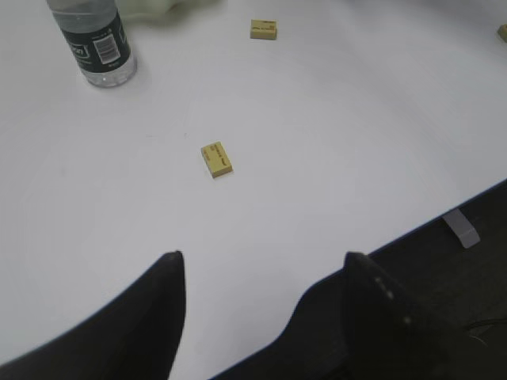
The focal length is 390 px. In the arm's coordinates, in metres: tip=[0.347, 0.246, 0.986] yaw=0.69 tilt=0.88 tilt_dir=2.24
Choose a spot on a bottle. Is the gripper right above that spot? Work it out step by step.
Bottle: at (90, 25)
Going straight down, the gripper lands at: (248, 350)
Gap right in the picture ≈ -0.155 m
Gap up in the picture ≈ 0.274 m
Picture right, in the arm's axes = (cos(yaw), sin(yaw)) = (cos(0.69), sin(0.69)) = (0.771, 0.637)
Picture up, in the arm's axes = (-sin(yaw), cos(yaw)) = (-0.637, 0.771)
Move = gap right · picture right + gap up · picture up = -0.155 · (0.771, 0.637) + 0.274 · (-0.637, 0.771) = (-0.294, 0.113) m
New position = tip + move = (0.347, 0.246) + (-0.294, 0.113) = (0.053, 0.359) m
Length of the move = √((-0.294)² + 0.113²) = 0.315 m
Lined up (within 0.02 m)? 0.315 ≥ 0.02, so no
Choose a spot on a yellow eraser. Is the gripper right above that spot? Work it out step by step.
Yellow eraser: at (214, 153)
Going straight down, the gripper lands at: (248, 350)
Gap right in the picture ≈ -0.037 m
Gap up in the picture ≈ 0.175 m
Picture right, in the arm's axes = (cos(yaw), sin(yaw)) = (cos(0.69), sin(0.69)) = (0.771, 0.637)
Picture up, in the arm's axes = (-sin(yaw), cos(yaw)) = (-0.637, 0.771)
Move = gap right · picture right + gap up · picture up = -0.037 · (0.771, 0.637) + 0.175 · (-0.637, 0.771) = (-0.140, 0.111) m
New position = tip + move = (0.347, 0.246) + (-0.140, 0.111) = (0.207, 0.357) m
Length of the move = √((-0.140)² + 0.111²) = 0.179 m
Lined up (within 0.02 m)? 0.179 ≥ 0.02, so no
